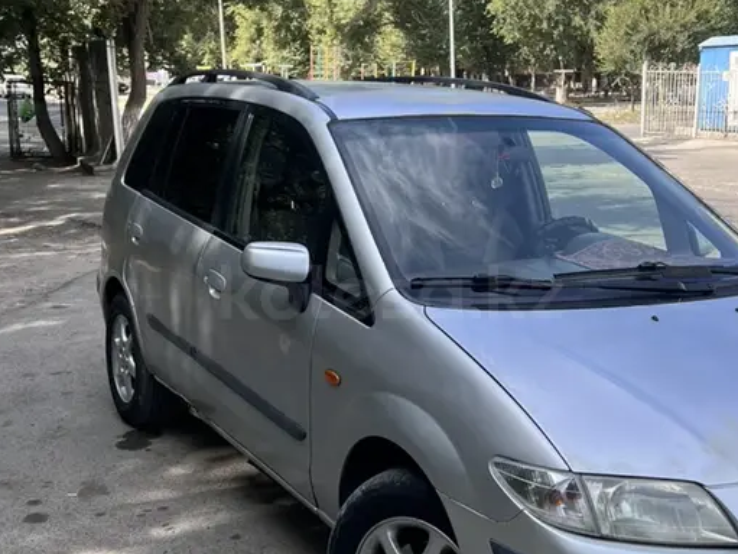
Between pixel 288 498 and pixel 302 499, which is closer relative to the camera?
pixel 302 499

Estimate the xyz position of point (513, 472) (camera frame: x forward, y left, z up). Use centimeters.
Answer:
(241, -36, -48)

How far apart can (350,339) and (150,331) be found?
6.61 ft

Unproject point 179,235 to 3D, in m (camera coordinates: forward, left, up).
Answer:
(4.44, 0.85, 0.19)

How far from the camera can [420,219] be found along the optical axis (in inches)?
131

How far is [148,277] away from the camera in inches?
189

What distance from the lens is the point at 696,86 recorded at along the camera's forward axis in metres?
26.0

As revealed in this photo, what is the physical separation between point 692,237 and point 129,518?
2602 millimetres

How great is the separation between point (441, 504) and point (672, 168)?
18.2m

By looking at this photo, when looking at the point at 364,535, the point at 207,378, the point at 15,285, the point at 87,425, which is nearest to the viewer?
the point at 364,535

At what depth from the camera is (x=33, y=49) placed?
22134 millimetres

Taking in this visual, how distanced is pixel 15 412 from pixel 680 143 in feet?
72.9

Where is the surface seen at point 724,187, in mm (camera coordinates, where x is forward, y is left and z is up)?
(16683, -6054, 1526)

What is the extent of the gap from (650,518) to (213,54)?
74947 millimetres

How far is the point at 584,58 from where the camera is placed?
47915mm

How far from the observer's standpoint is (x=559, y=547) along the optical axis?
2.31m

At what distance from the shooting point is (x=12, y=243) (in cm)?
1215

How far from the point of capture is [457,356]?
2.68 meters

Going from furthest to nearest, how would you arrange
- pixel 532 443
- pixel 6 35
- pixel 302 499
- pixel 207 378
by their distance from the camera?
pixel 6 35 → pixel 207 378 → pixel 302 499 → pixel 532 443

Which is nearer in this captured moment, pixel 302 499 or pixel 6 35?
pixel 302 499

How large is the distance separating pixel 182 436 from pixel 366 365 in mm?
2540

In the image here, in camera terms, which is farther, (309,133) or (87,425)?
(87,425)

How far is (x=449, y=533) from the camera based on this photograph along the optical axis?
2602 mm
